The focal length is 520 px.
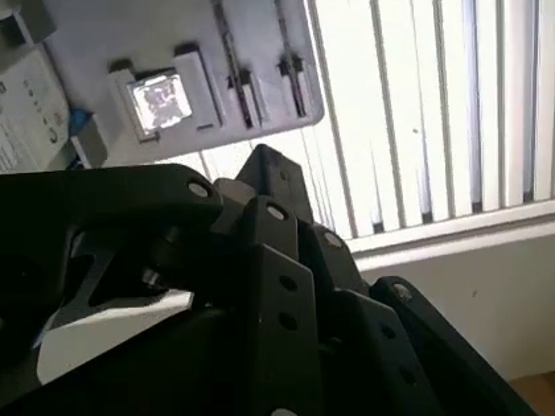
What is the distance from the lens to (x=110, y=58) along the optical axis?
1.117 feet

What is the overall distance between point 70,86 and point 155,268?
0.949 ft

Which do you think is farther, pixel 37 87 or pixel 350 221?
pixel 350 221

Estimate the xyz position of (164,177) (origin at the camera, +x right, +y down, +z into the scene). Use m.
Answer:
(-0.023, -0.006, 0.107)

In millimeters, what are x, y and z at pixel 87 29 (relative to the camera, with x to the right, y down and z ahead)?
(-123, -116, 330)

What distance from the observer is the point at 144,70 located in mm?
346

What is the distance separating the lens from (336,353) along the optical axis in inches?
3.63

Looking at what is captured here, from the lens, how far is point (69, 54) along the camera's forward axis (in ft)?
1.108

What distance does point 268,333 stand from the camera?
77mm

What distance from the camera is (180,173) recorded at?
0.365ft

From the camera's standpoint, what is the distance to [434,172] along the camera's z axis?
0.405 metres

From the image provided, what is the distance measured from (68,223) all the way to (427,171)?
358 millimetres

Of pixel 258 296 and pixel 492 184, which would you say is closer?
pixel 258 296

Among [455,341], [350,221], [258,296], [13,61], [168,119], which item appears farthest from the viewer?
[350,221]

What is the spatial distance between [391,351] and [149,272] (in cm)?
4.8

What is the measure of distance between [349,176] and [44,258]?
0.344 metres

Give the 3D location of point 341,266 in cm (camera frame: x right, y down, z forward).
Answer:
(1.4, 1.3, 11.7)

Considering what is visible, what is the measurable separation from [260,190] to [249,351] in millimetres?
68

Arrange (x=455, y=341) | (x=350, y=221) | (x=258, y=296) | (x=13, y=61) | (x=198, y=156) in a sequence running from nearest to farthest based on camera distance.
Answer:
(x=258, y=296)
(x=455, y=341)
(x=13, y=61)
(x=198, y=156)
(x=350, y=221)

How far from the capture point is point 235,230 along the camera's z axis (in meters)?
0.113

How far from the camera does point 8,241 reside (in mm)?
73

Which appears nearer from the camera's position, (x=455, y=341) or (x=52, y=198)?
(x=52, y=198)

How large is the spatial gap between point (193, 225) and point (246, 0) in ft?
0.839
